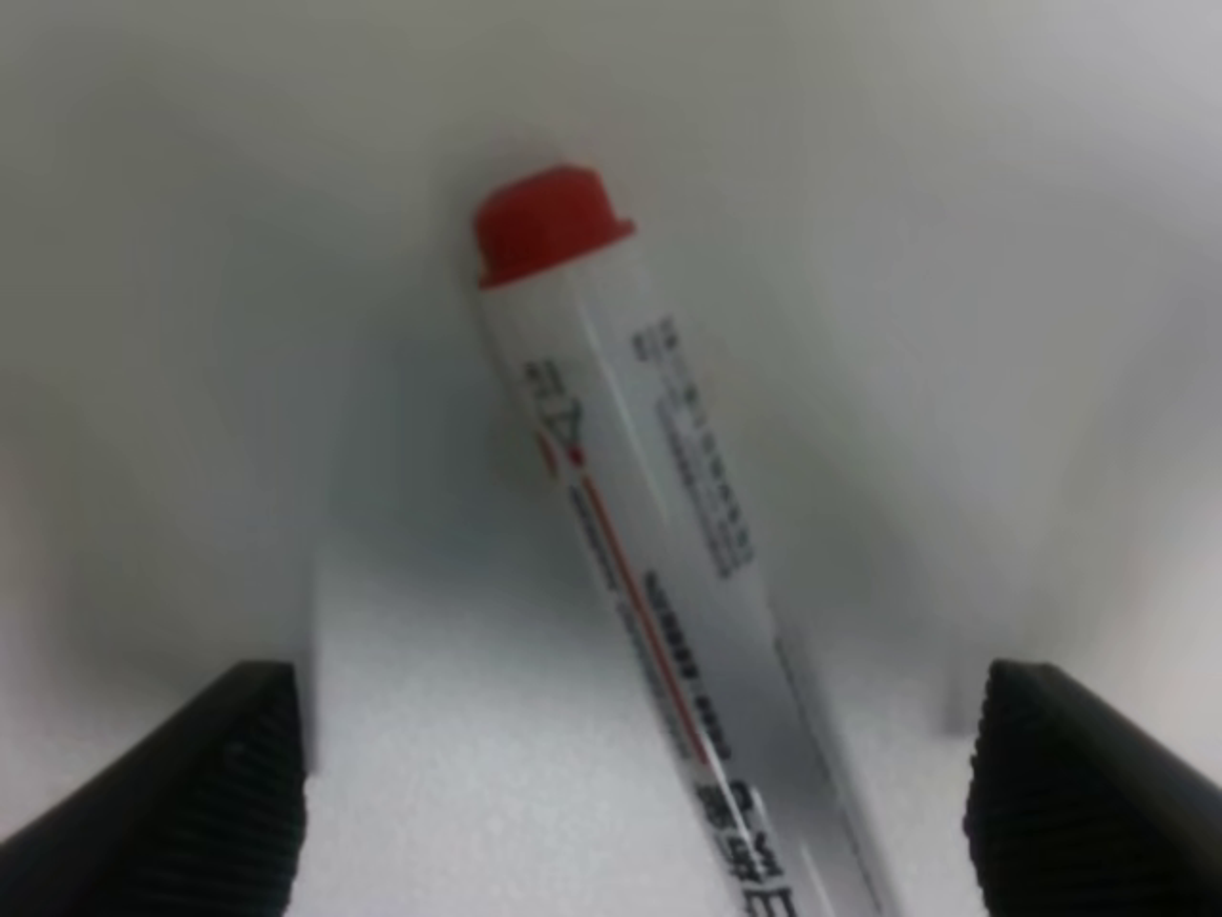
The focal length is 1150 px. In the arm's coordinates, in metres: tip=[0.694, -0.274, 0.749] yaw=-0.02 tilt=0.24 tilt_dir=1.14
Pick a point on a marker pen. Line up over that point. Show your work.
Marker pen: at (650, 518)
Spot straight below the gripper: (651, 761)
Error right in the image ≈ -0.002 m
Error up in the image ≈ 0.027 m
Image right, in the arm's axes = (cos(yaw), sin(yaw)) = (cos(-0.02), sin(-0.02)) = (1.000, -0.020)
Image up, in the arm's axes = (-sin(yaw), cos(yaw)) = (0.020, 1.000)
Move = error right * image right + error up * image up = -0.002 * (1.000, -0.020) + 0.027 * (0.020, 1.000) = (-0.001, 0.027) m
Target = tip + move = (0.694, -0.274) + (-0.001, 0.027) = (0.693, -0.247) m
Distance to move = sqrt((-0.001)^2 + 0.027^2) = 0.027 m
Already lined up (within 0.02 m)? 0.027 >= 0.02, so no
